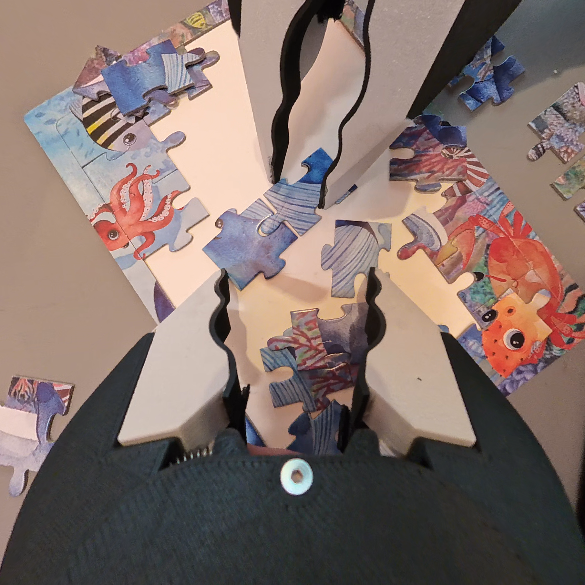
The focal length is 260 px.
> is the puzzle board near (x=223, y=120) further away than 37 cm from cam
nope
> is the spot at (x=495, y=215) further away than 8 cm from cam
yep
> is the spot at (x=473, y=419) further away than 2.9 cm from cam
yep
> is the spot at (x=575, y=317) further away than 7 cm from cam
yep
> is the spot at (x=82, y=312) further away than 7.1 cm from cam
yep
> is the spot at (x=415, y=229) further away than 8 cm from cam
yep
